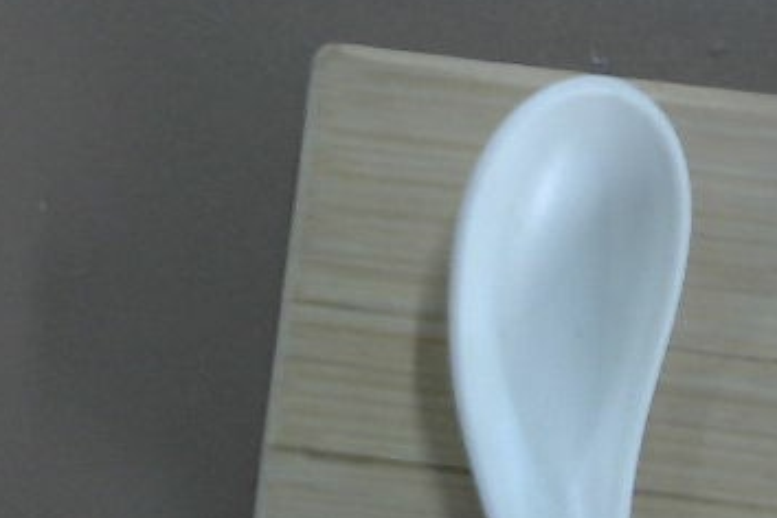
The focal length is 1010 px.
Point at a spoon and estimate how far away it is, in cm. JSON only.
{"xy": [567, 321], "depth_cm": 14.9}
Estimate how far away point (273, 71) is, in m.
0.177
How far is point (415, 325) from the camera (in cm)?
15.8
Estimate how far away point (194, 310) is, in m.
0.175
